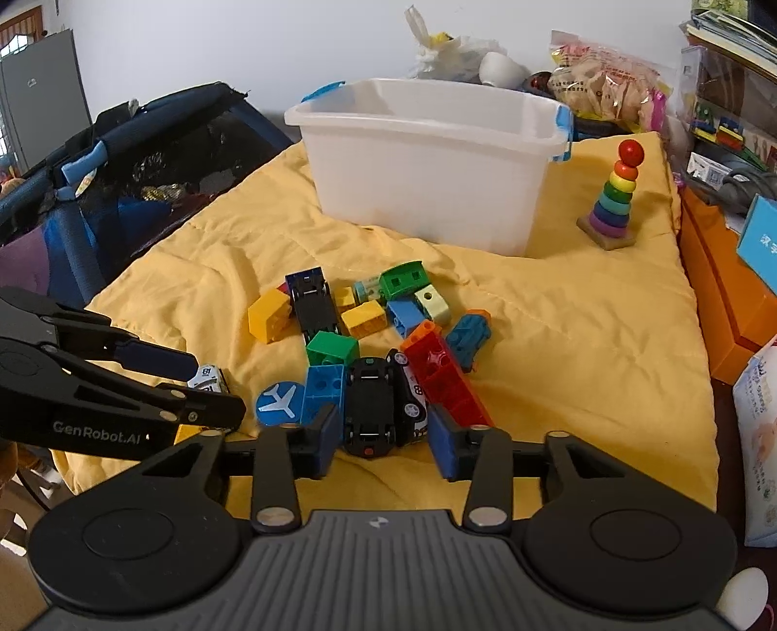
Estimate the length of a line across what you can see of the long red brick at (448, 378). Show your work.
Actual span ≈ 2.6 cm
Opposite edges: (424, 392), (462, 371)
Span in pixels = √((462 - 424)² + (392 - 371)²) = 43 px
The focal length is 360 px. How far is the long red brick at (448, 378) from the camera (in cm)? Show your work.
Depth = focal length × actual span / span in pixels = 360 × 2.6 / 43 = 21.8 cm
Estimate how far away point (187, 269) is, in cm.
34.6
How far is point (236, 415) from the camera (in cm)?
17.1
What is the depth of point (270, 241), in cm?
37.1
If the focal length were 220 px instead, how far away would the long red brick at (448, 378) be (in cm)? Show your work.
Depth = focal length × actual span / span in pixels = 220 × 2.6 / 43 = 13.3 cm
